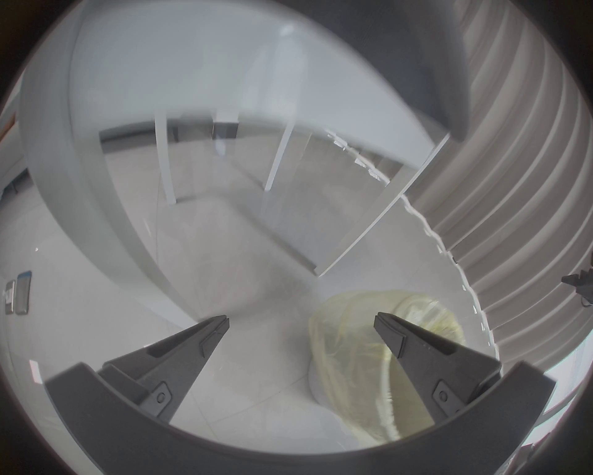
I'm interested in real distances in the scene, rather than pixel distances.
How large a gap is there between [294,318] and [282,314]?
3.8 centimetres

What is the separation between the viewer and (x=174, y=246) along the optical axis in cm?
45.5

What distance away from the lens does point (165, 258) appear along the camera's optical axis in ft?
1.359

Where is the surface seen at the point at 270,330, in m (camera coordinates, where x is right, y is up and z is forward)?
(-0.073, -0.251, 0.404)

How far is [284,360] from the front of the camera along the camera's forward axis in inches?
14.15

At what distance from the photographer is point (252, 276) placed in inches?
19.70

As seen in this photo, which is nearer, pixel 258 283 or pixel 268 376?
pixel 268 376

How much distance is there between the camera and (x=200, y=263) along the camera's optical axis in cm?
45.7

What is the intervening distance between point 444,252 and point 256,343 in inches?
62.97

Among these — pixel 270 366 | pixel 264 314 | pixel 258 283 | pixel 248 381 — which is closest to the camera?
pixel 248 381

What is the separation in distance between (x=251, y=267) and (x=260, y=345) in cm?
24.9

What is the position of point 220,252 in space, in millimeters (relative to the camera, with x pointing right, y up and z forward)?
(-259, -47, 515)

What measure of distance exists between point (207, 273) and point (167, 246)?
178 mm

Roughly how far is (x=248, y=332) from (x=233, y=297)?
0.359 feet

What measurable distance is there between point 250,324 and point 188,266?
0.258 meters

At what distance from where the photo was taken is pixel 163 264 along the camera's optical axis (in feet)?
1.316

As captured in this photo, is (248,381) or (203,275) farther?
(203,275)

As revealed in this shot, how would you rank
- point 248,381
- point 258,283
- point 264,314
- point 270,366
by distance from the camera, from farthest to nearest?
point 258,283
point 264,314
point 270,366
point 248,381

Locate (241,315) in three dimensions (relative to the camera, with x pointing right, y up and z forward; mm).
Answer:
(-153, -211, 401)

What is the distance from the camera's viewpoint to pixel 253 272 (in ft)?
1.676

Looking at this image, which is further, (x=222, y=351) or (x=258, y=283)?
(x=258, y=283)

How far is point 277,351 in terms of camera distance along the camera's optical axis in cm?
37.0

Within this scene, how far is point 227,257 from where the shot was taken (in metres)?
0.512
